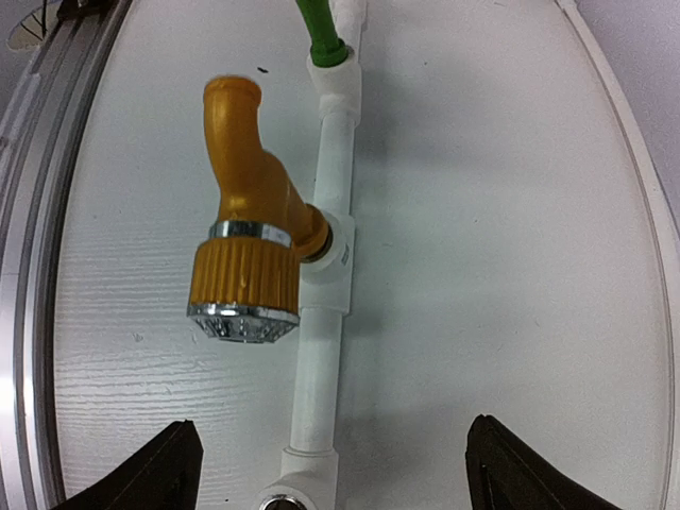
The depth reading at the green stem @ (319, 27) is 0.209 metres.
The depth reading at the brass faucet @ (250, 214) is 0.116 metres.
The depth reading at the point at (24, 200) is 0.218 metres.
